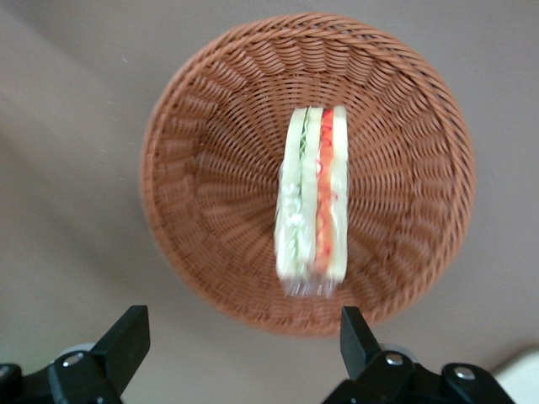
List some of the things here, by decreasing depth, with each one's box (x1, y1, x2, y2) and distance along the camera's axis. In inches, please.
brown wicker basket: [142, 13, 475, 336]; 13.2 in
wrapped sandwich: [275, 107, 348, 296]; 9.2 in

